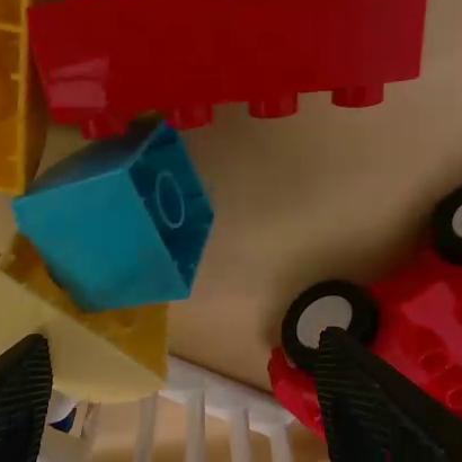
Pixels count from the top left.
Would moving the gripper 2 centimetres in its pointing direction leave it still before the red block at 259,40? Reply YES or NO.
NO

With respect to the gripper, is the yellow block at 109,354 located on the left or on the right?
To bring the tool in line with the yellow block at 109,354, nudge it left.

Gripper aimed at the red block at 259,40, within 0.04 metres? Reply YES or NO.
NO

